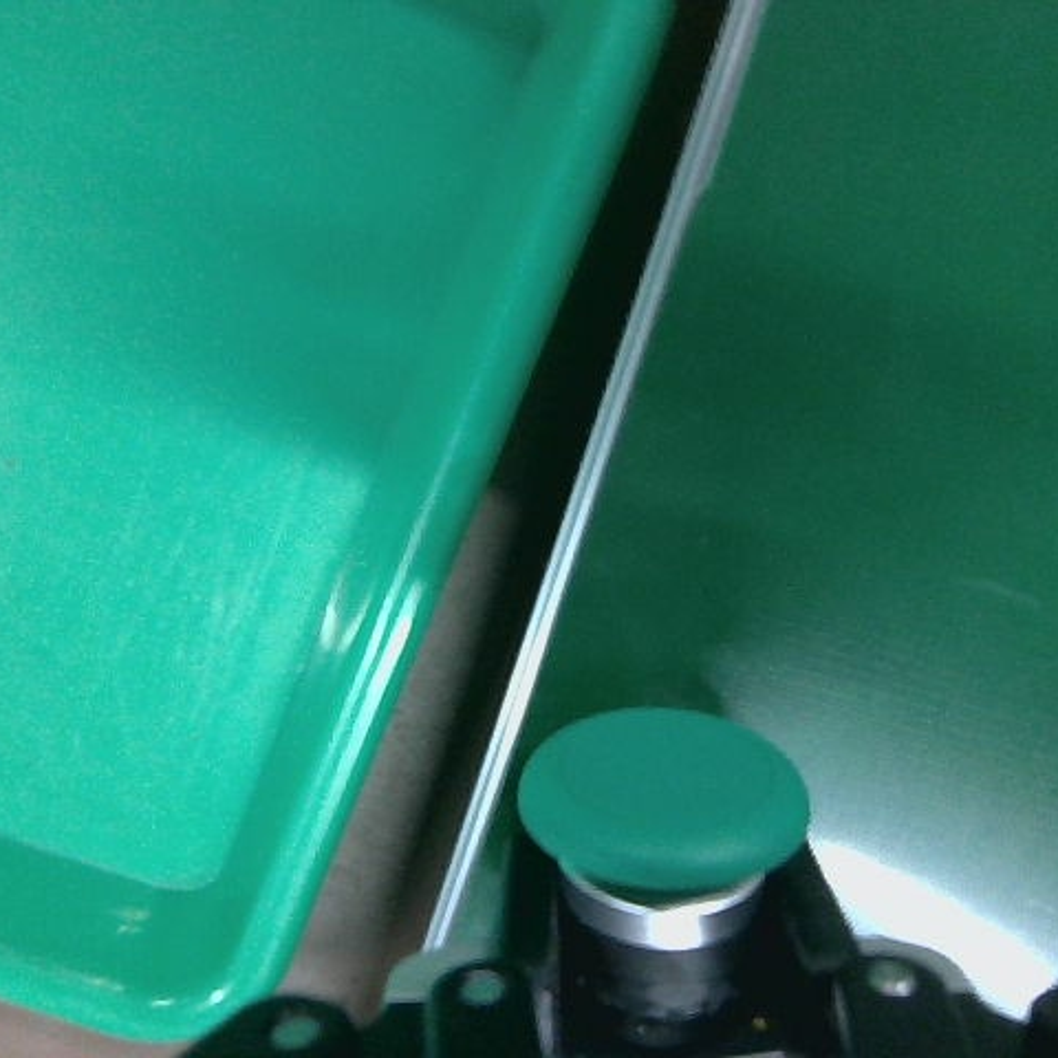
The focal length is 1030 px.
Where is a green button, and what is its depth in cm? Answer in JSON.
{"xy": [642, 799], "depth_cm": 14.4}
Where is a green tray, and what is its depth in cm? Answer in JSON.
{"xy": [219, 270], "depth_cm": 20.6}
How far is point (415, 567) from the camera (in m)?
0.196
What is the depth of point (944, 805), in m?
0.172
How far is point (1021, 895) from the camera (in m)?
0.177
